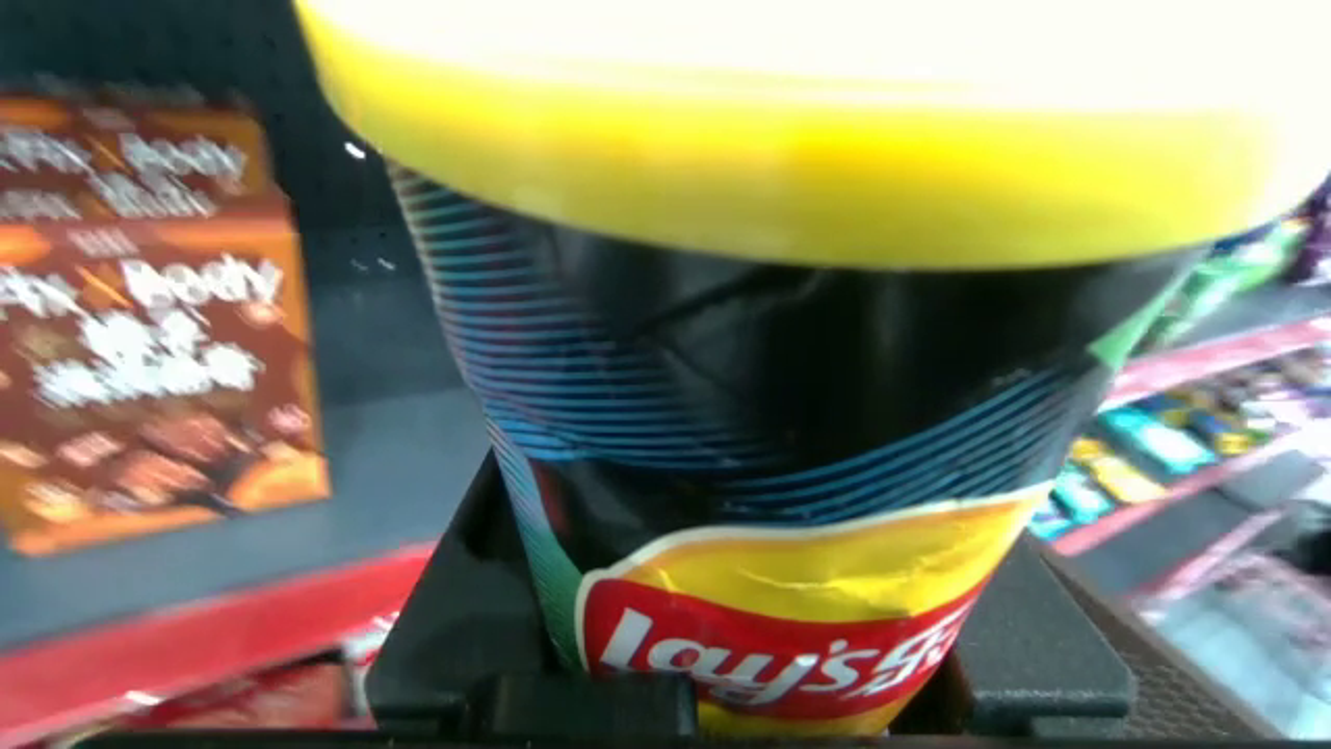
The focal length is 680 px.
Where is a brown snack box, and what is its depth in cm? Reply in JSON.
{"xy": [159, 402], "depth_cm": 30.8}
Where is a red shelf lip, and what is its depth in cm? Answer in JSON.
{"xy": [75, 677], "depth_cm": 30.6}
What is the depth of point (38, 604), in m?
0.310
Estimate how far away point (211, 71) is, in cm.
47.4
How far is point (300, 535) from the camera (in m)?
0.364
